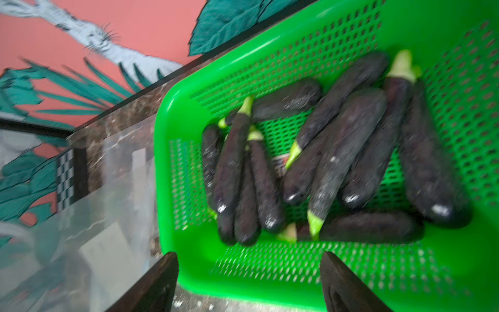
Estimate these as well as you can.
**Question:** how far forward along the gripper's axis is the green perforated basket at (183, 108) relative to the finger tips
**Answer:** about 216 millimeters

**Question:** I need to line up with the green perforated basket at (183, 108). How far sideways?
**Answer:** left by 102 millimeters

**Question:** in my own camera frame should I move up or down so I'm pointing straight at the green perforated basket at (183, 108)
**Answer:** up

